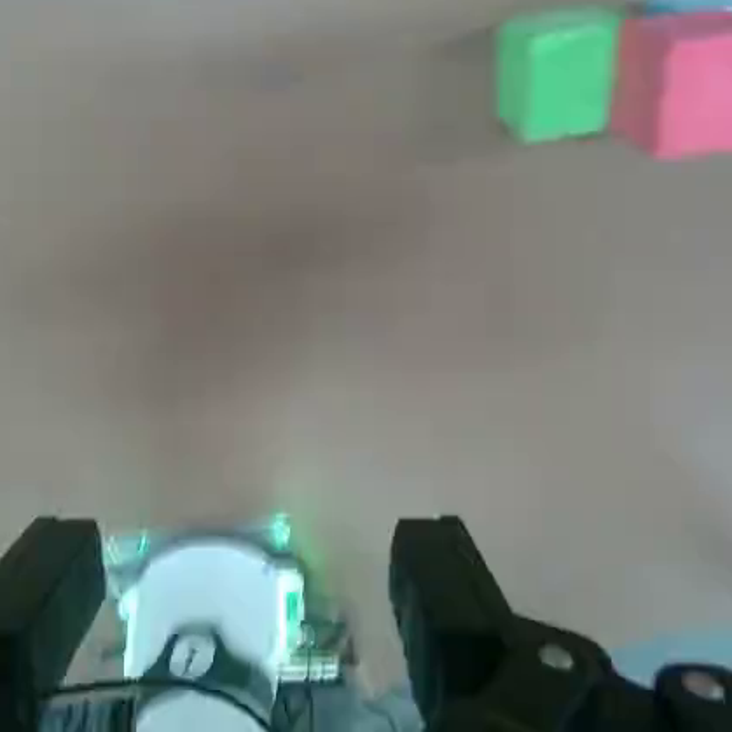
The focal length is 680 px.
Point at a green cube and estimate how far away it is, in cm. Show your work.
Pixel: (556, 72)
Opposite edges: (558, 11), (558, 138)
Span in pixels = 138 - 11 = 127 px
True span ≈ 7.7 cm
Distance = focal length · true span / span in pixels = 680 · 7.7 / 127 = 41.2 cm
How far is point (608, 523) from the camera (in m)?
0.69
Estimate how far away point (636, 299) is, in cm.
54.3
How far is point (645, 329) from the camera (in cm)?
55.9
